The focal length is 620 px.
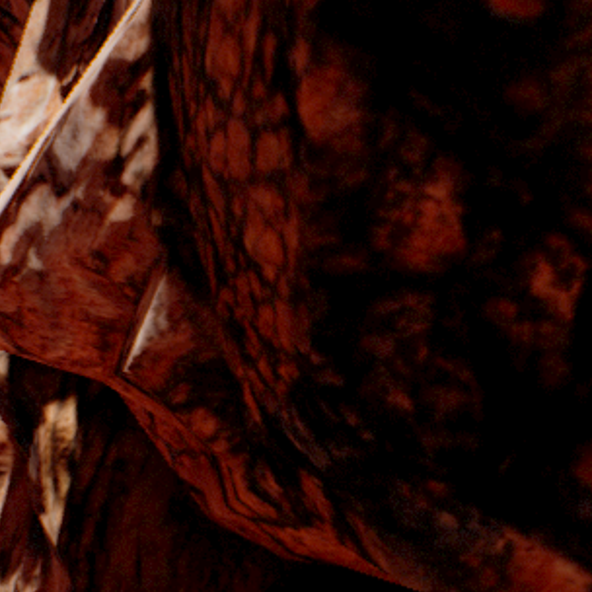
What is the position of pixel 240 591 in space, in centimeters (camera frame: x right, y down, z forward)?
(-80, 477, 1022)

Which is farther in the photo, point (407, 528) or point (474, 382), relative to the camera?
point (407, 528)

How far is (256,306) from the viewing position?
17.0ft

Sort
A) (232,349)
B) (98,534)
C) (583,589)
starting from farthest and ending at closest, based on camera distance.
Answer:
(98,534) → (232,349) → (583,589)

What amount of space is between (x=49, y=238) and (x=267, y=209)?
417cm

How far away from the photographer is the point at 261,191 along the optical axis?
13.9 feet

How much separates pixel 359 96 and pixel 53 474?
13.8m

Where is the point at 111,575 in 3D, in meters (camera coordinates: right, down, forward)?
(-3.42, 5.48, 12.88)

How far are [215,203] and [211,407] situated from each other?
2.30 meters

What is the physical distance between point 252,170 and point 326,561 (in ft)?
21.9

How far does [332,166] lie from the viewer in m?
3.61

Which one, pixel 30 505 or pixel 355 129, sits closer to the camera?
pixel 355 129

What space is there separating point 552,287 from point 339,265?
4.40 feet

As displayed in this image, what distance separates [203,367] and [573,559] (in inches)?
152

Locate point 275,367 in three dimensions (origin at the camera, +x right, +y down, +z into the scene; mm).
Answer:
(-118, 586, 5133)

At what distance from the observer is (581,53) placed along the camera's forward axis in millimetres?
2564

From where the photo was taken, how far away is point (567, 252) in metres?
3.53

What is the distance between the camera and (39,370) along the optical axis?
1638cm

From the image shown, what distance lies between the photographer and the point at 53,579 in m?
15.7

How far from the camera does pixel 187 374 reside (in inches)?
257

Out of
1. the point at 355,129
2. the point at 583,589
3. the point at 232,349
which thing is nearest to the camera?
the point at 355,129

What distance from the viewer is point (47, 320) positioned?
8591mm

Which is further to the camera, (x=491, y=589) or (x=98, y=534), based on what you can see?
(x=98, y=534)
